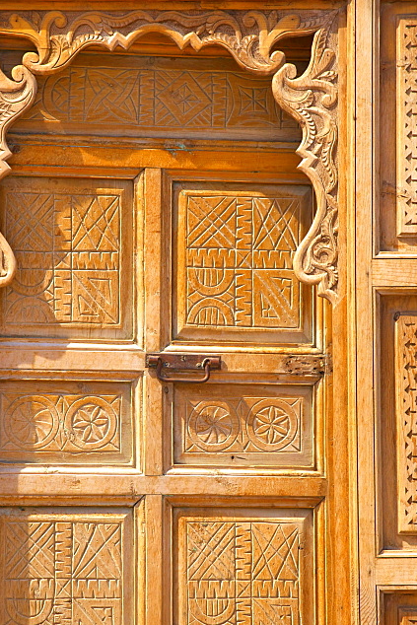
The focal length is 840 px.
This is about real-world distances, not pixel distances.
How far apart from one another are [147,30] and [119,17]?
0.33 ft

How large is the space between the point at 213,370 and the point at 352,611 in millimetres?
929

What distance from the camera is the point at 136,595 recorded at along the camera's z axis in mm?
2826

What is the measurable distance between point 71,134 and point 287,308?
97 cm

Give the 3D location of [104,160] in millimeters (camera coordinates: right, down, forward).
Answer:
(-363, -531, 2955)

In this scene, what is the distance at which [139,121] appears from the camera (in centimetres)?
298

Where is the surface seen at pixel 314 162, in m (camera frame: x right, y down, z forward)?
(0.36, -0.50, 2.88)

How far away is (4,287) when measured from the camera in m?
2.87

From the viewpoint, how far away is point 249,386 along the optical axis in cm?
296

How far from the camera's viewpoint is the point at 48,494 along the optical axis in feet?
9.21

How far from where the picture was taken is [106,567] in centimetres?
283

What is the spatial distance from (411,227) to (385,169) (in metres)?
0.21

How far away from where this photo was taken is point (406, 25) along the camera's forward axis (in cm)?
291

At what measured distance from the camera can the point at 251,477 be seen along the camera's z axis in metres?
2.89

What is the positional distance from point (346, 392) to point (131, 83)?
1315 mm

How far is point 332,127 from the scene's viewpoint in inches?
114

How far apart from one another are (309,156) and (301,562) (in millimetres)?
1397

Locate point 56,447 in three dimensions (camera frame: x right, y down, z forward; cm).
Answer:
(-53, 47, 287)
